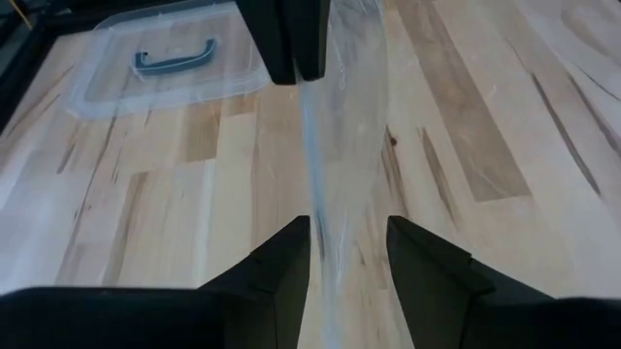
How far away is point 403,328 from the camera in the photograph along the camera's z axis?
0.683 ft

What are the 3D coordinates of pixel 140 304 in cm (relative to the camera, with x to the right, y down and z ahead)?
(-1.9, 1.4, 3.5)

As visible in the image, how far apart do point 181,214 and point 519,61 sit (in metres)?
0.362

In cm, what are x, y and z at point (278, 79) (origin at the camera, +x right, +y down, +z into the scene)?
(-0.8, -2.3, 7.4)

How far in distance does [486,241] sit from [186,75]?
0.358 meters

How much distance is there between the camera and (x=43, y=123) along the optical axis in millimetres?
369

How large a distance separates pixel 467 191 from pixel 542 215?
5.5 cm

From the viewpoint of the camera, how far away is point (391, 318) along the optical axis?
212 millimetres

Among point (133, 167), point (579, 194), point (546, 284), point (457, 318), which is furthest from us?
point (133, 167)

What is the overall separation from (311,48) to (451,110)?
0.265 meters

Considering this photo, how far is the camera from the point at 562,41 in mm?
323

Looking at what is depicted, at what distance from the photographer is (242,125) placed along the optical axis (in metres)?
0.324

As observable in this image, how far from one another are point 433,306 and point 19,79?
22.04 inches

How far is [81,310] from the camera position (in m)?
0.036

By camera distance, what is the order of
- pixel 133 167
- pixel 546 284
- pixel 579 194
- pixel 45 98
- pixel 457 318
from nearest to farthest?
pixel 457 318
pixel 546 284
pixel 579 194
pixel 133 167
pixel 45 98

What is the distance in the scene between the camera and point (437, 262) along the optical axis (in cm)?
7.0

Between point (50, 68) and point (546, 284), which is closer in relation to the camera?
point (546, 284)

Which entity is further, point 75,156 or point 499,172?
point 75,156

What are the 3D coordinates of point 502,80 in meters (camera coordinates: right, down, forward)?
(0.186, -0.096, 0.307)

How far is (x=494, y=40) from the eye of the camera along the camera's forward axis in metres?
0.339

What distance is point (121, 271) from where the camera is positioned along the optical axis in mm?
257

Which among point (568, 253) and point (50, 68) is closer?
point (568, 253)

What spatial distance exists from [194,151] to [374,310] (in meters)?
0.222
